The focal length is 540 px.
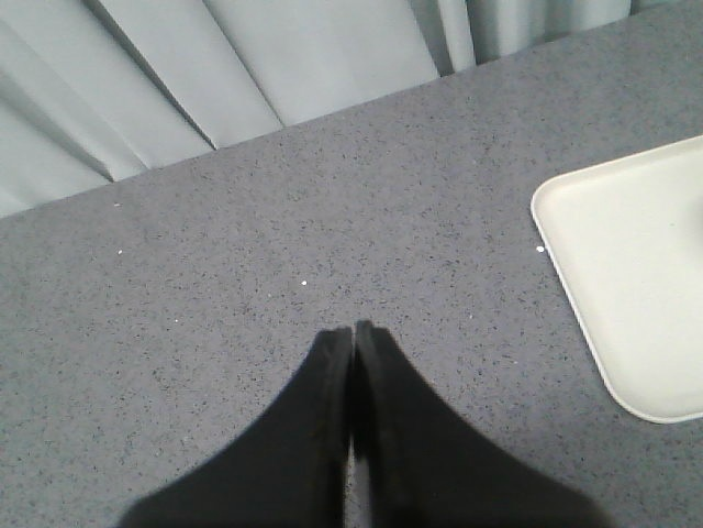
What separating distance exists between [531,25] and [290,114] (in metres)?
0.28

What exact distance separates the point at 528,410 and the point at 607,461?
5.6cm

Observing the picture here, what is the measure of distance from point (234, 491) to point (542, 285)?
16.17 inches

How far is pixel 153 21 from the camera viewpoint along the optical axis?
1.644 feet

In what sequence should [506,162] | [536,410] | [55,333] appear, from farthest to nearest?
[55,333] → [506,162] → [536,410]

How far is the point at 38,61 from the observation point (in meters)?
0.54

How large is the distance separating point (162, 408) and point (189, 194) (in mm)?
250

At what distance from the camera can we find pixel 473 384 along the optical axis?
406 mm

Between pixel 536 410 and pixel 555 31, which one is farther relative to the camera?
pixel 555 31

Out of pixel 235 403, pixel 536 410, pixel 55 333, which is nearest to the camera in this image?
pixel 536 410

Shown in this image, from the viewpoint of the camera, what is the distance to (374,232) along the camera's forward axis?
1.688 feet

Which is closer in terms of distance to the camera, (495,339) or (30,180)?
(495,339)

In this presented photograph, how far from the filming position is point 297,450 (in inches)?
2.68

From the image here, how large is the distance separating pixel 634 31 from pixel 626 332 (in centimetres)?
34.4

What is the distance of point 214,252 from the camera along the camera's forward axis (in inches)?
21.98

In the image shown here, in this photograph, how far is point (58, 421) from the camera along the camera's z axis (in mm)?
494

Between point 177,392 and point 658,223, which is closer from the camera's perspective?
point 658,223

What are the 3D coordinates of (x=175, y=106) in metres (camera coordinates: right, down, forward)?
(-0.198, -0.149, 0.606)

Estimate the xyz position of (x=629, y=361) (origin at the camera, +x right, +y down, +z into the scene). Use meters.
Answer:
(0.196, 0.086, 0.384)

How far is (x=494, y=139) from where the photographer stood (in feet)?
1.76

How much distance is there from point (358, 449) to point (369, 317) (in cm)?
36.2

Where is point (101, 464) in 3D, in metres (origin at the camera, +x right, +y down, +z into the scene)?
(-0.211, 0.189, 0.457)

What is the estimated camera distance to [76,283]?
1.935ft
